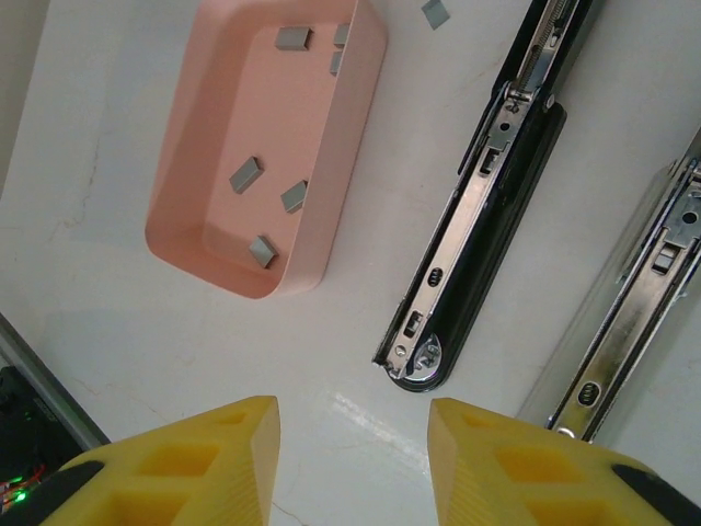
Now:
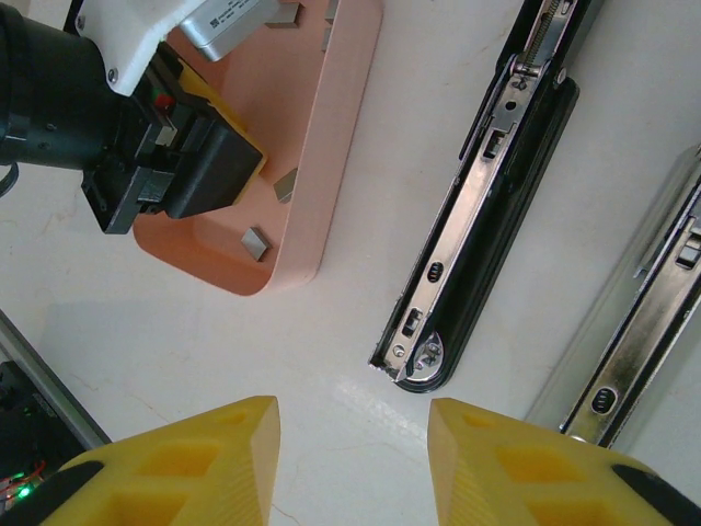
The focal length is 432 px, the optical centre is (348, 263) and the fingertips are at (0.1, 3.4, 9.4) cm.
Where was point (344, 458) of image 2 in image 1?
[344, 457]
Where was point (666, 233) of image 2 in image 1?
[642, 243]
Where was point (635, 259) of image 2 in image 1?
[617, 266]
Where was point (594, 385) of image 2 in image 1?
[580, 380]
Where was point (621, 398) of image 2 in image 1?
[604, 392]
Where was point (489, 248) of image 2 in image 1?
[485, 255]
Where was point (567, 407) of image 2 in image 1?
[556, 401]
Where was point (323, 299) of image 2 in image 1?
[327, 304]
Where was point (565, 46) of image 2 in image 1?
[553, 75]
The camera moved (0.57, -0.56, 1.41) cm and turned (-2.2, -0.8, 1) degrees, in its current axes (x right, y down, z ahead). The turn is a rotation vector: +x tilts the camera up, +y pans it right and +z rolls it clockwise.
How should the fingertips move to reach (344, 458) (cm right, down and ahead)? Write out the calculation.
Match in image 1: (344, 457)
Lens distortion: small
Without the rotation = (344, 457) rotated by (2.2, 0.8, -1) degrees = (353, 437)
Disparity in y = 437 − 458 = -21 px
Pixels from centre = 437 − 263 = 174 px
Depth = (focal length × move down − pixels from centre × move ahead) / disparity = (432 × (-0.56) − 174 × 1.41) / (-21) = (-241.92 − 245.34) / (-21) = -487.26 / (-21) = 23.2 cm
Right of the camera = (x − centre x) × depth / focal length = (344 − 348) × 23.2 / 432 = -0.2 cm
Down from the camera = (y − centre y) × depth / focal length = (458 − 263) × 23.2 / 432 = 10.5 cm
Offset = (right, down, depth) − fingertips = (-0.2, 10.5, 23.2) − (0.1, 3.4, 9.4) = (-0.3, 7.1, 13.8) cm
Between the fingers? no
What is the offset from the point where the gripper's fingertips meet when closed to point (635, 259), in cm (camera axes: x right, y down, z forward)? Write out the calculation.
Match in image 1: (617, 266)
Lens distortion: small
Without the rotation = (617, 266) rotated by (2.2, 0.8, -1) degrees = (625, 245)
Disparity in y = 245 − 259 = -14 px
Pixels from centre = 245 − 263 = -18 px
Depth = (focal length × move down − pixels from centre × move ahead) / disparity = (432 × (-0.56) − (-18) × 1.41) / (-14) = (-241.92 − (-25.38)) / (-14) = -216.54 / (-14) = 15.5 cm
Right of the camera = (x − centre x) × depth / focal length = (635 − 348) × 15.5 / 432 = 10.3 cm
Down from the camera = (y − centre y) × depth / focal length = (259 − 263) × 15.5 / 432 = -0.1 cm
Offset = (right, down, depth) − fingertips = (10.3, -0.1, 15.5) − (0.1, 3.4, 9.4) = (10.2, -3.5, 6.1) cm
Between the fingers? no
